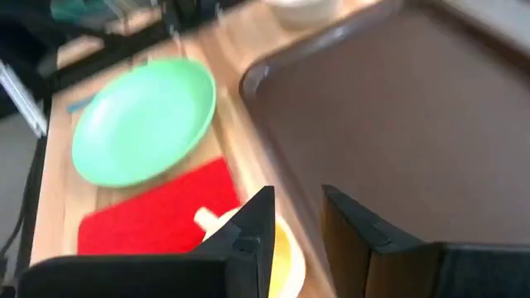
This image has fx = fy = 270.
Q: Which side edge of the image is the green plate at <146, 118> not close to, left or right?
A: right
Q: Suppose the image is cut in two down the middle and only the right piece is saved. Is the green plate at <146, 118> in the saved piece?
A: no
